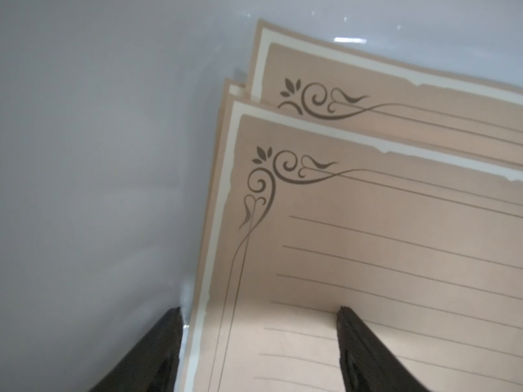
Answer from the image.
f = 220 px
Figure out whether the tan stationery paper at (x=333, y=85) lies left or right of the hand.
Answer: right
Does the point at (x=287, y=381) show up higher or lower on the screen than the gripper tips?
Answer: lower
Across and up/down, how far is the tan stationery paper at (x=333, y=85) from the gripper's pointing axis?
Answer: right by 26 mm; up by 85 mm
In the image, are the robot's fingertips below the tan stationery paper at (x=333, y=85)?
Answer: yes
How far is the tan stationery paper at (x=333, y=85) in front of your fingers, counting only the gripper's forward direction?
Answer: 24 mm
